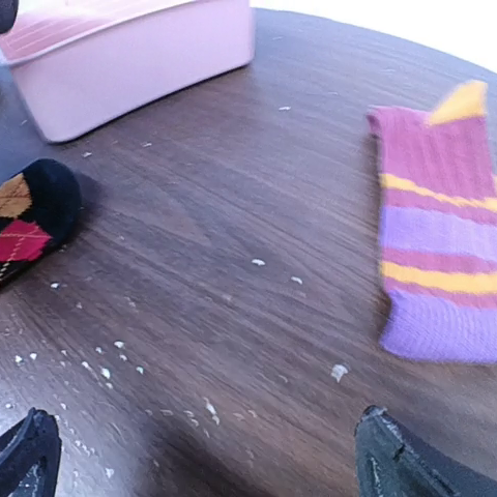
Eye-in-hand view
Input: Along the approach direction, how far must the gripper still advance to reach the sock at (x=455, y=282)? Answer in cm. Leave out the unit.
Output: 5.8
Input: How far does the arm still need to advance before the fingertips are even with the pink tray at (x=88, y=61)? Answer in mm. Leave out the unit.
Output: 195
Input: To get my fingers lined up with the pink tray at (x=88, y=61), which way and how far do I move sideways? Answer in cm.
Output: 8.4 to the left
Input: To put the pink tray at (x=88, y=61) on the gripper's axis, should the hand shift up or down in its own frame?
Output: up
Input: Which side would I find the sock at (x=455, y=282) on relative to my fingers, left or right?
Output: right
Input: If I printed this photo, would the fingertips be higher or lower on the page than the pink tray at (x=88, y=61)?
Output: lower
